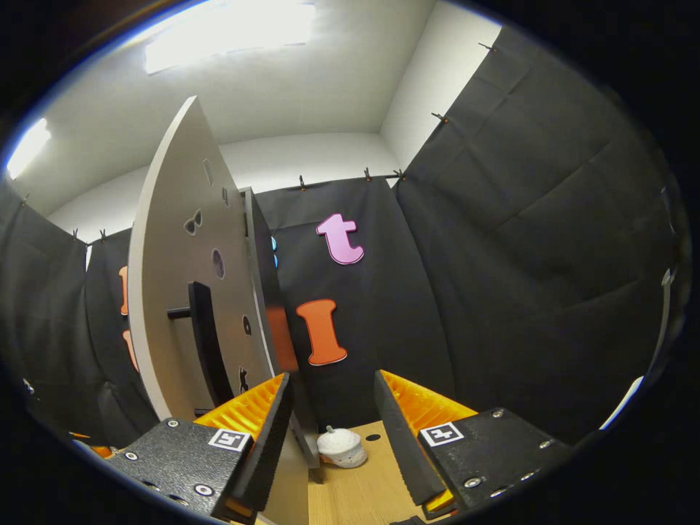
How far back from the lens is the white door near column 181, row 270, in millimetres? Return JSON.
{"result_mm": 177}
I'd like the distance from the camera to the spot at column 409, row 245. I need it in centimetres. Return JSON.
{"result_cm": 106.6}
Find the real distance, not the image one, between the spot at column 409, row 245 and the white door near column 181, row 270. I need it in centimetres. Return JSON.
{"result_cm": 99.5}
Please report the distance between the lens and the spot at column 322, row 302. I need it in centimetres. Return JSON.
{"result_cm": 95.9}
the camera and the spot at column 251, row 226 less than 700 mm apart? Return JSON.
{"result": true}
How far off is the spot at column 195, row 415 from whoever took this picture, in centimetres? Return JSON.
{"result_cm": 11.0}
